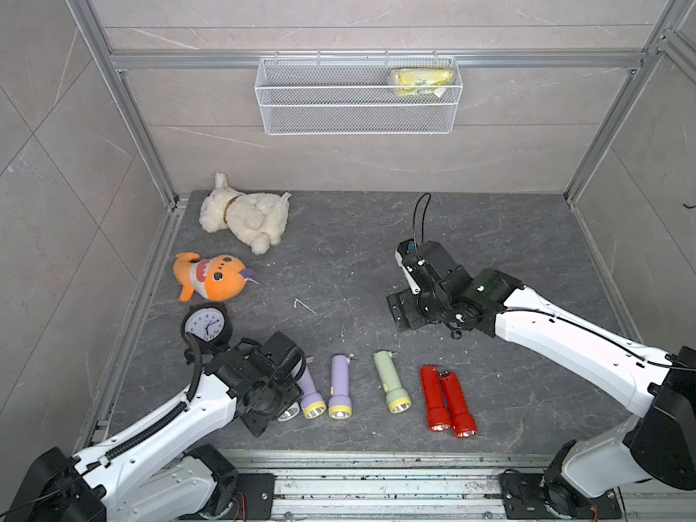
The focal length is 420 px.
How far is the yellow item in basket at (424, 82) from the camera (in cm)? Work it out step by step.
True size ≈ 10.9 cm
Edge pixels: (397, 82), (450, 82)
Size in pixels = 450 - 397 = 53 px
Distance from the camera = focal length * true size / size in pixels = 420 * 10.9 / 53 = 86.4 cm
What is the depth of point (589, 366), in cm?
47.5
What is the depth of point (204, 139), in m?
1.113
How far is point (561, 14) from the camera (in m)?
0.879
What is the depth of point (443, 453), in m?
0.803
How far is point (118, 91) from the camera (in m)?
0.970
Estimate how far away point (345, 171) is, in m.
1.193
